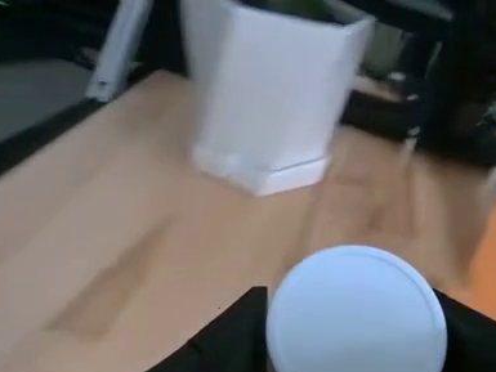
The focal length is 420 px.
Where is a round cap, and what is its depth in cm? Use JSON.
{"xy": [356, 328], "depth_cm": 8.3}
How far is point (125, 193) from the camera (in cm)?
32.0
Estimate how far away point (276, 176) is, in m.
0.352
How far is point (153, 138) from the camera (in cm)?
38.9
